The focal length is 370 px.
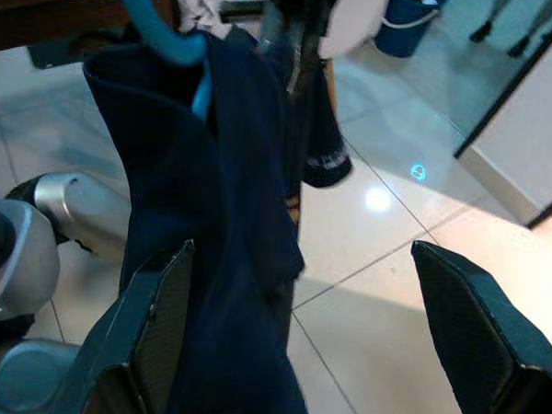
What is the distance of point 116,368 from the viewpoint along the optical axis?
0.065 metres

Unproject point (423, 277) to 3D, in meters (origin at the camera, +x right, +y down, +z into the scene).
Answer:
(0.041, 0.020, 0.103)

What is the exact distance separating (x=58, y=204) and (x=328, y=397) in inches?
28.77

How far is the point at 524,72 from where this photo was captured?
3.303ft

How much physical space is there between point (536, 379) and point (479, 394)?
0.59 inches

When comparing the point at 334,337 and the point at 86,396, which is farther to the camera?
the point at 334,337

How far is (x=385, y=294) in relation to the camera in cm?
97.8

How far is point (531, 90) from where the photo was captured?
101.3cm

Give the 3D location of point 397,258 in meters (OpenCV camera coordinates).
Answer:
(0.343, 0.145, 1.036)

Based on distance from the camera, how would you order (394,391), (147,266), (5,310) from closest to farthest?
1. (147,266)
2. (5,310)
3. (394,391)

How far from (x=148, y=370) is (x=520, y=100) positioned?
1.256 meters

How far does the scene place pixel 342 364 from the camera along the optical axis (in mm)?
888

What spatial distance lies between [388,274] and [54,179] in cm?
84.2

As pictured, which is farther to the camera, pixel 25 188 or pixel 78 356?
pixel 25 188

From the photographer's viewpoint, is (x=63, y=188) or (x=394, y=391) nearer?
(x=63, y=188)

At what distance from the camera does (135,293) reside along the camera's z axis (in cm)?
8.0

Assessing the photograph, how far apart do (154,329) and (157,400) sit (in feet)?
0.054

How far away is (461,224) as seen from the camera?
1.119 metres

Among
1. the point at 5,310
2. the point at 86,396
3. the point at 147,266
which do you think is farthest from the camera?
the point at 5,310

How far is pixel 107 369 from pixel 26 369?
343 millimetres

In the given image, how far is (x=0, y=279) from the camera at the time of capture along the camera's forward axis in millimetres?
321

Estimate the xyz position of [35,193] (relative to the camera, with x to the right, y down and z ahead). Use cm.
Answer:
(-26.7, -1.5, 40.8)

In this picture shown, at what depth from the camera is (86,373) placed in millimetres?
66
